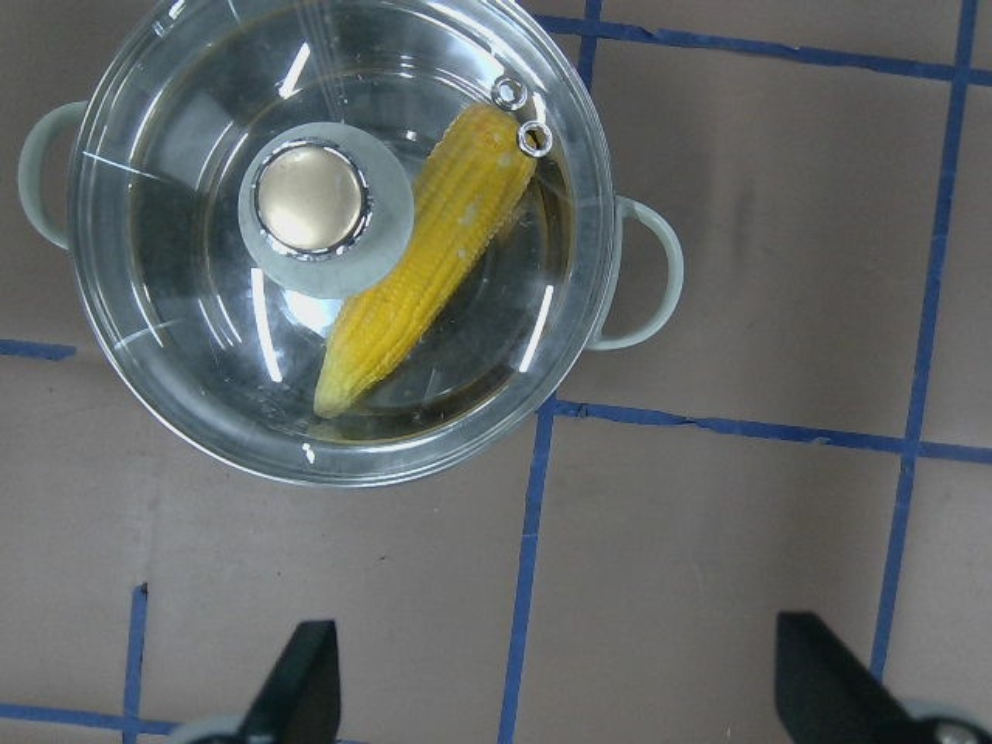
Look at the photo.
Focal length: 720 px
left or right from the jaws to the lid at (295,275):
left
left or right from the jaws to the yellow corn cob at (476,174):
left
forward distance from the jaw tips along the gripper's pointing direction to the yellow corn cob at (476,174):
0.21m
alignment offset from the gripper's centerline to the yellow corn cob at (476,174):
left by 0.02m / up by 0.13m
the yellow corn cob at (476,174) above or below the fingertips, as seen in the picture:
above
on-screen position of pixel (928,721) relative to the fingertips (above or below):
below
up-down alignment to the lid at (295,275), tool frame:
up by 0.08m
